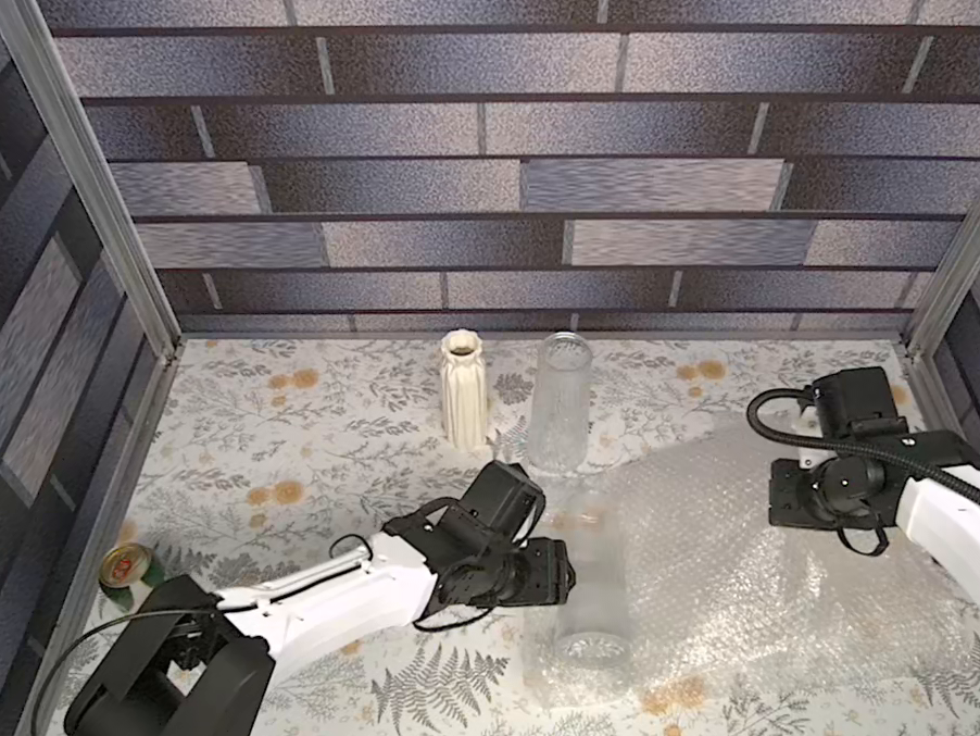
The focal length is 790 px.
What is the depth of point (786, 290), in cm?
121.9
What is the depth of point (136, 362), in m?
1.206
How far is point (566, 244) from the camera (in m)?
1.154
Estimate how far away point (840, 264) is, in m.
1.178
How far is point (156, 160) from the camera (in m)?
1.034
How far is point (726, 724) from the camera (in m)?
0.867
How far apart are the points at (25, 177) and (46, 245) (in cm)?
8.4
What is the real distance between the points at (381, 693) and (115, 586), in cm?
31.2
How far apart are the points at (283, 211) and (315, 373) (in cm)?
24.3
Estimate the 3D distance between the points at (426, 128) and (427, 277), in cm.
24.3
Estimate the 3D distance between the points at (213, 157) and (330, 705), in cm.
70.4
